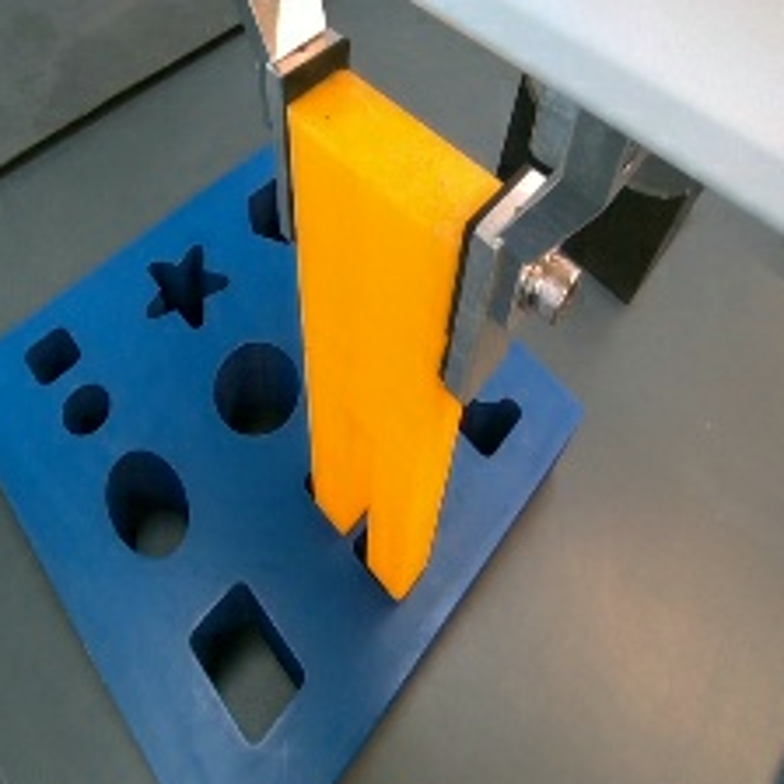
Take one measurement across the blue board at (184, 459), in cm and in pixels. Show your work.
Real size ≈ 23.1 cm
Opposite edges: (14, 329), (428, 645)
Apparent size = √((428 − 14)² + (645 − 329)²) = 521 px
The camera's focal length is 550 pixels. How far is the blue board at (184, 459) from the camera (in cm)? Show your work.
Depth = focal length × real size ÷ apparent size = 550 × 23.1 ÷ 521 = 24.4 cm
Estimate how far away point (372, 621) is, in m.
0.225
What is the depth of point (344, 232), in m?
0.132
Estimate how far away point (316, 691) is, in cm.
21.3
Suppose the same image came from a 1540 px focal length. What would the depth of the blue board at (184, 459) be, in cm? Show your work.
Depth = focal length × real size ÷ apparent size = 1540 × 23.1 ÷ 521 = 68.3 cm
